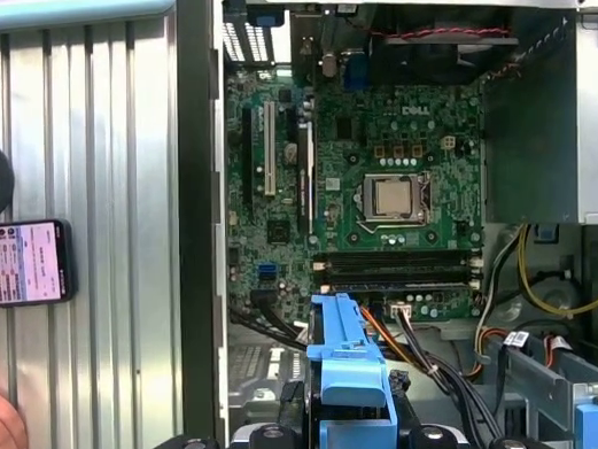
What's the depth to the spot at pixel column 542, row 4? I need it in centimetres. A rough figure will do. Reply in plain English. Answer: Around 28 cm.
Which of the spot at pixel column 223, row 400 and the spot at pixel column 74, row 94 is the camera farther from? Reply in plain English. Answer: The spot at pixel column 74, row 94, it's more distant.
distance from camera to the spot at pixel column 572, row 300? I need it in centimetres. A rough figure will do. Reply in plain English. Answer: That's 44 cm.
At what distance from the camera does the spot at pixel column 251, row 249 appear? I need it in centimetres. A rough figure will do. Reply in plain English. Answer: Depth: 43 cm.
Distance of the spot at pixel column 383, row 120 from the lens? I need it in centimetres. A rough figure will do. Reply in plain English. Answer: It's roughly 43 cm from the lens.
From this vantage point, how far off is the spot at pixel column 222, row 207? I need it in centimetres. A rough figure will do. Reply in plain English. Answer: I'd estimate 28 cm.
